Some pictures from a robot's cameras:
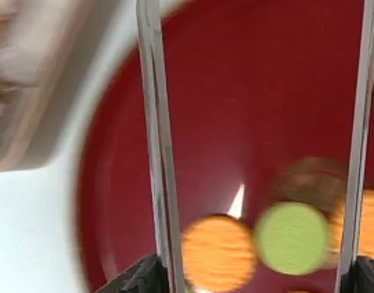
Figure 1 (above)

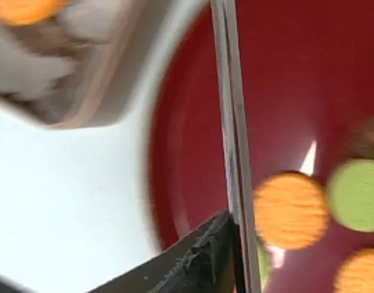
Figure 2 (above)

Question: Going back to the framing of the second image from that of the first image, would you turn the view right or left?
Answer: left

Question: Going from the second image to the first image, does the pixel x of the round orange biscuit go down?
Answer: yes

